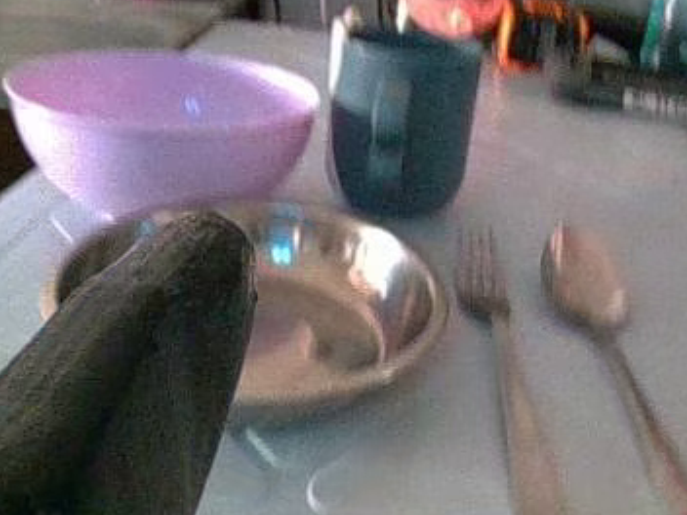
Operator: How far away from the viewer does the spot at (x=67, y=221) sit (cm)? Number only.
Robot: 39.2
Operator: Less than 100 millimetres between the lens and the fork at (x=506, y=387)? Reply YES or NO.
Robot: NO.
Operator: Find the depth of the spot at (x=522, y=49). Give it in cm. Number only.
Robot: 77.7
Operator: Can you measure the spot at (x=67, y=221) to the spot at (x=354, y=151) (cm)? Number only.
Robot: 13.9
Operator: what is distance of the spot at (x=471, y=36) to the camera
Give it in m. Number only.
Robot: 0.843
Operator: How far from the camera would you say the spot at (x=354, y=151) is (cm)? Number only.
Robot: 38.9
